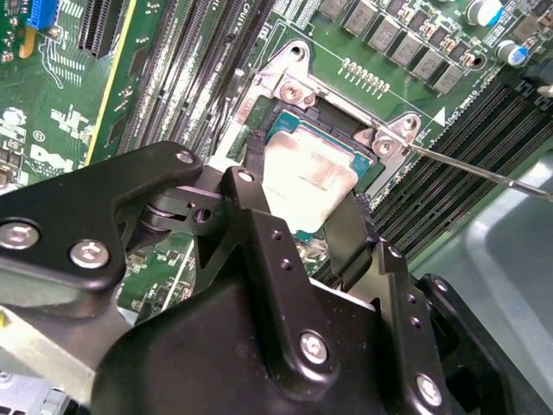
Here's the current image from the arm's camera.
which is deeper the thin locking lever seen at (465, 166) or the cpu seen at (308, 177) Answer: That would be the cpu.
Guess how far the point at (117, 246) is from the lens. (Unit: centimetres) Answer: I'd say 6.6 centimetres.
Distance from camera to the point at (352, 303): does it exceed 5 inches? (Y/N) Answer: N.
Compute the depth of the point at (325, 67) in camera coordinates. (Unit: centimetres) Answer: 13.2 centimetres from the camera.
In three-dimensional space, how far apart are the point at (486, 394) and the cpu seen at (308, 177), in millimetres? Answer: It comes to 95 millimetres.
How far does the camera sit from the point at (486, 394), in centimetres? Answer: Depth: 8.5 centimetres.
